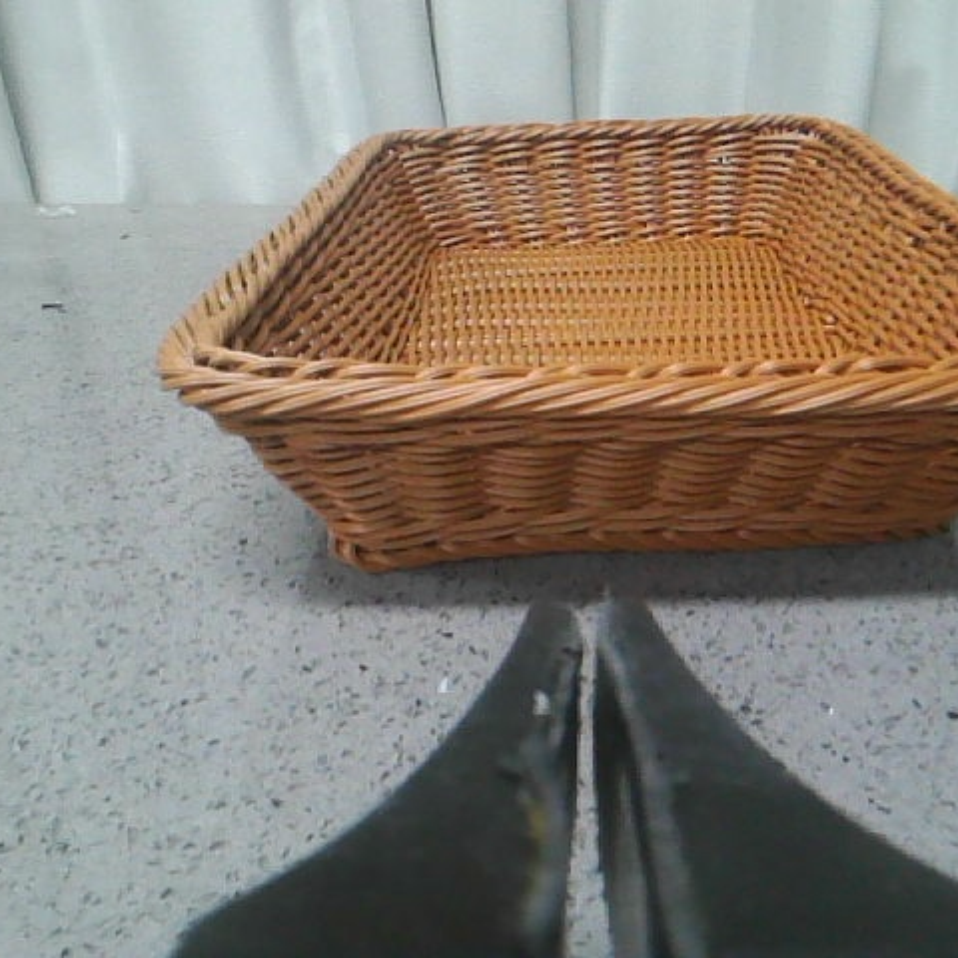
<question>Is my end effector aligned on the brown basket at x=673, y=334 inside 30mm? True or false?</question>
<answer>false</answer>
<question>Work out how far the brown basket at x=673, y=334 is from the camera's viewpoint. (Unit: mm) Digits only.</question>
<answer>389</answer>
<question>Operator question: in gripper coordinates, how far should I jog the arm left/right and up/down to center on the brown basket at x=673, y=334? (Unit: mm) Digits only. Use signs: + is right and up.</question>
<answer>40, -26</answer>
